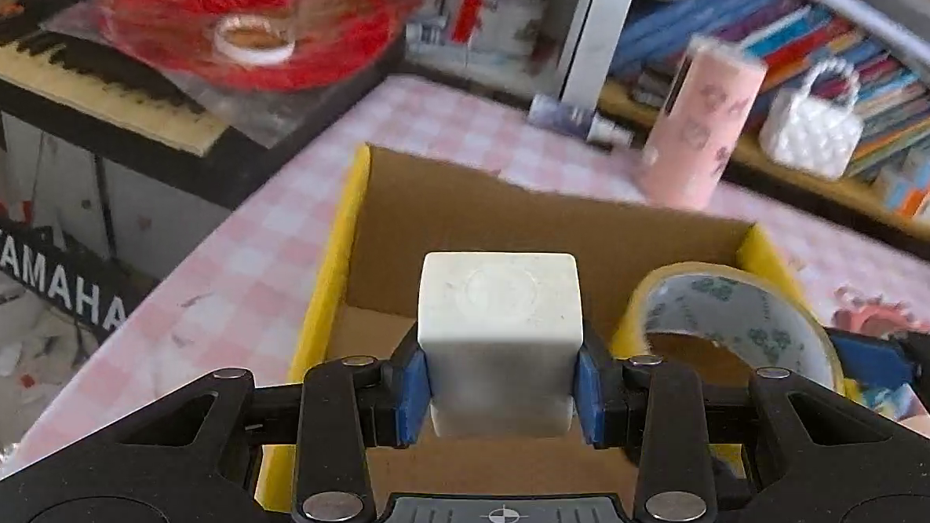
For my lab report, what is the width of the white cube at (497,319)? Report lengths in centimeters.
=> 3.4 centimeters.
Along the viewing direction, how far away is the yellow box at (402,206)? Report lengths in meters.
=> 0.315 meters.
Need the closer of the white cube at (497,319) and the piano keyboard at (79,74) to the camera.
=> The white cube.
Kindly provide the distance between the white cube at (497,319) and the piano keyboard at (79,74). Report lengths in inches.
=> 22.3 inches.
